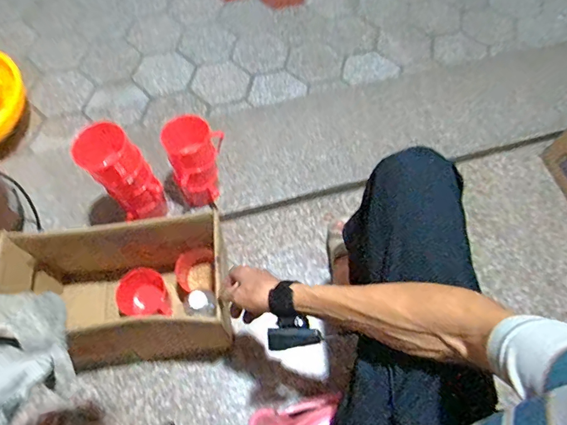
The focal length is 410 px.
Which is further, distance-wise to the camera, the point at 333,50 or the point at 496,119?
the point at 333,50

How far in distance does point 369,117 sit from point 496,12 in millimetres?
724

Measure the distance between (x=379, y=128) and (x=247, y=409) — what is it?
0.733 m

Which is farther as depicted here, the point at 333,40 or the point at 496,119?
the point at 333,40

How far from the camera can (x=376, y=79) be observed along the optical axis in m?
1.192

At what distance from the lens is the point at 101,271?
0.870 meters

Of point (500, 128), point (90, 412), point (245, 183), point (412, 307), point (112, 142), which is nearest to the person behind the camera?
point (412, 307)

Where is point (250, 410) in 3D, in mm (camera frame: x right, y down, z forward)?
(-67, 401, 823)

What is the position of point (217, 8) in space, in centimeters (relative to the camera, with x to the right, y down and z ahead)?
(-21.2, -65.7, 130.3)

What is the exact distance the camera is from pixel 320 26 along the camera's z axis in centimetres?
126.6

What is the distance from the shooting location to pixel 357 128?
1.052 m

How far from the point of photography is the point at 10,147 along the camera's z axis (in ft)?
3.381

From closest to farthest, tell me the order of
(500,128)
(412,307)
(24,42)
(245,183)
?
(412,307), (245,183), (500,128), (24,42)

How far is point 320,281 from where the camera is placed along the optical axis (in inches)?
37.47

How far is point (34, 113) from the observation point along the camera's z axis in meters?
1.125

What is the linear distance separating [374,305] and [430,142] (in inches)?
29.62

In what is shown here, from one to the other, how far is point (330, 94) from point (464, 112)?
1.201 ft

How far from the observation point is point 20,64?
47.49 inches

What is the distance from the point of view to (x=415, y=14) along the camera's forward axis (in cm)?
132.9

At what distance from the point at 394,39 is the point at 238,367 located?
1076mm

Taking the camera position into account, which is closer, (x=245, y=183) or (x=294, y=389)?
(x=294, y=389)

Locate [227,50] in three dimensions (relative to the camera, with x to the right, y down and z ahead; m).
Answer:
(-0.170, -0.492, 1.231)

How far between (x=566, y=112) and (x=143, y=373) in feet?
4.008
